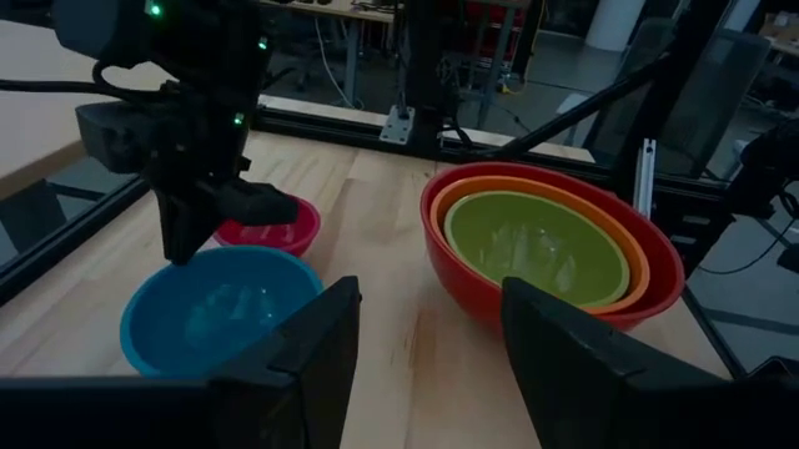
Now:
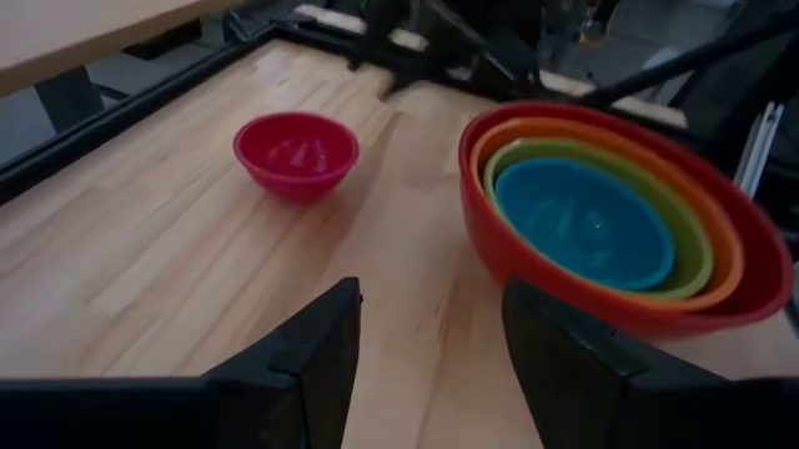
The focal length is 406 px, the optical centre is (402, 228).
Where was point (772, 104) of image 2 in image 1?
[647, 139]
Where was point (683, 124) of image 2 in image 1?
[591, 160]
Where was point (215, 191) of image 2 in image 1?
hidden
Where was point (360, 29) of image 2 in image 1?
[303, 110]
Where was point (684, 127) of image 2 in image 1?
[593, 162]
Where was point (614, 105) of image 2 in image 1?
[533, 151]
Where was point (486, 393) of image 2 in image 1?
[456, 406]
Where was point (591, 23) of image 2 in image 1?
[510, 75]
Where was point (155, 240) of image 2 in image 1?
hidden
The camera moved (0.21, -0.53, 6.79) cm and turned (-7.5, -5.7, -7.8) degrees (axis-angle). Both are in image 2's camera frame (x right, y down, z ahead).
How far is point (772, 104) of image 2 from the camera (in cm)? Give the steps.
Match in image 1: (647, 139)
Lens distortion: small
With the camera's turn undone = (647, 139) rotated by (7.5, 5.7, 7.8) degrees = (731, 114)
Disparity in x = 731 − 772 = -41 px
Pixels from centre = 731 − 402 = 329 px
Depth = (focal length × move right − pixels from centre × move ahead) / disparity = (406 × 0.21 − 329 × 6.79) / (-41) = (85.26 − 2233.91) / (-41) = -2148.65 / (-41) = 52.4 cm
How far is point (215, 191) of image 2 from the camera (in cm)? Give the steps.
Match in image 1: hidden, so can't triangulate
Depth ≈ 39.7 cm
